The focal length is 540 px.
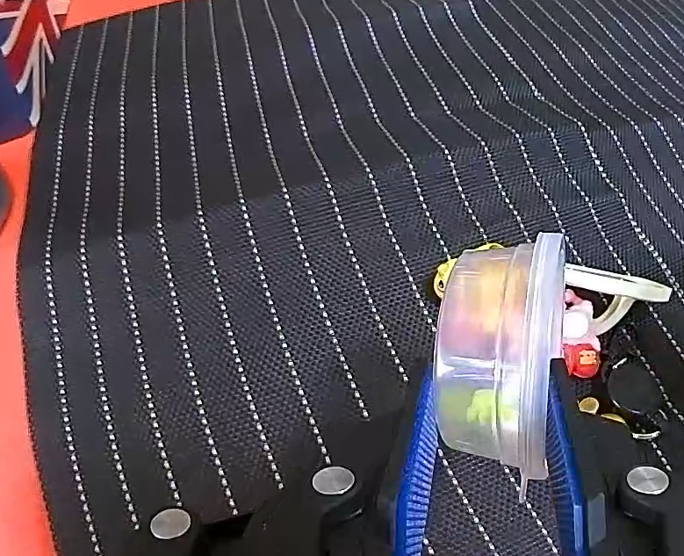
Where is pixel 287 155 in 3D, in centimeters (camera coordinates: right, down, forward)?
(-2.9, -6.0, 26.7)

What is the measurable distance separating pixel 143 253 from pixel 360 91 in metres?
0.15

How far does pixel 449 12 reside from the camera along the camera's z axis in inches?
13.33

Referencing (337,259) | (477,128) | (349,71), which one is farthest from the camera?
(349,71)

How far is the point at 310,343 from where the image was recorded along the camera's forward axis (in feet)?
0.71

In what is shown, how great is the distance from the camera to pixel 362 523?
77 mm

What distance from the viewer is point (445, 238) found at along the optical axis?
24.1cm

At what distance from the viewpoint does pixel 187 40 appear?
0.32 meters

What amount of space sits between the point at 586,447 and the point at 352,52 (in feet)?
0.95

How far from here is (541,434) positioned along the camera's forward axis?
0.10 m

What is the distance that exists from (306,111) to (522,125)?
119mm

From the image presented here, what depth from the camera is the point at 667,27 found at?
0.35m

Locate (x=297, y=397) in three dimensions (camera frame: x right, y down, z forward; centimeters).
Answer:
(-1.8, 4.5, 20.6)

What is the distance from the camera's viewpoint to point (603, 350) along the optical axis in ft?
0.69

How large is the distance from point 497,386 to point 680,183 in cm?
24.2

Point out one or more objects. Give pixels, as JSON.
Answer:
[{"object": "clear tub", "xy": [498, 346]}]

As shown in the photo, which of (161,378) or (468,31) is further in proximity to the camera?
(468,31)

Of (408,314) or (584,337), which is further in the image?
(408,314)
